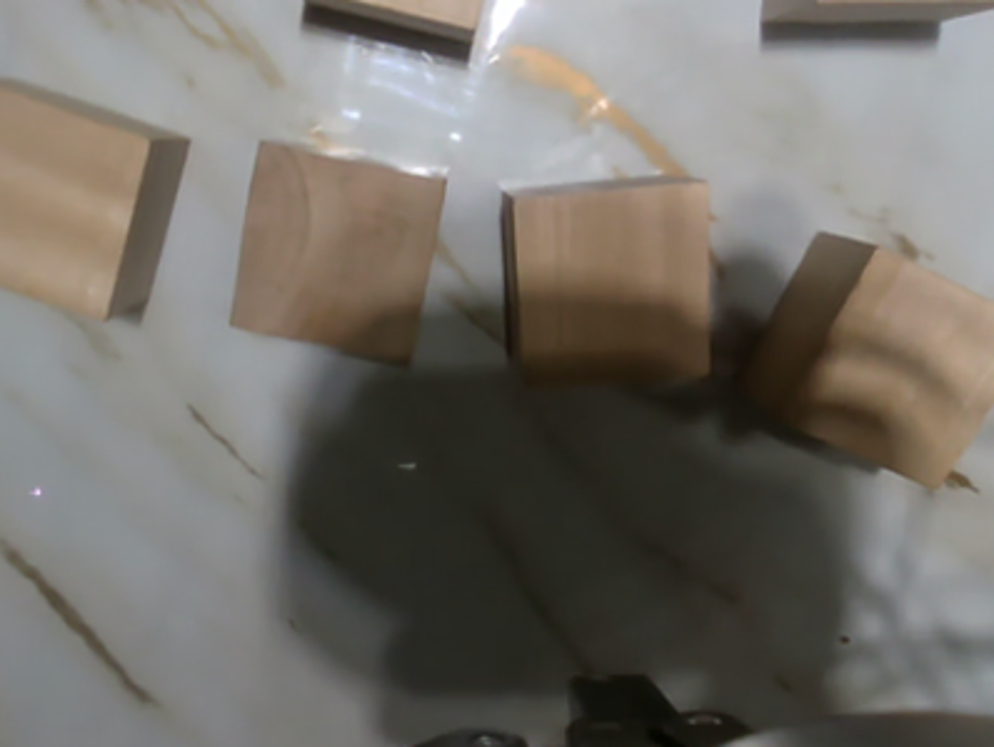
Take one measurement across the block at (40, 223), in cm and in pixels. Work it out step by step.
Actual span: about 6.0 cm
Endpoints: (19, 291), (80, 104)
Span in pixels = sqrt((80 - 19)^2 + (291 - 104)^2) = 197 px
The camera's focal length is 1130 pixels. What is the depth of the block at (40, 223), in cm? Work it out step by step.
Depth = focal length * actual span / span in pixels = 1130 * 6.0 / 197 = 34.4 cm
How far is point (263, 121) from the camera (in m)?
0.394
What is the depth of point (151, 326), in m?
0.413
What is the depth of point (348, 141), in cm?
39.5
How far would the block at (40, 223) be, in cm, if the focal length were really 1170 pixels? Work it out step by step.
Depth = focal length * actual span / span in pixels = 1170 * 6.0 / 197 = 35.6 cm
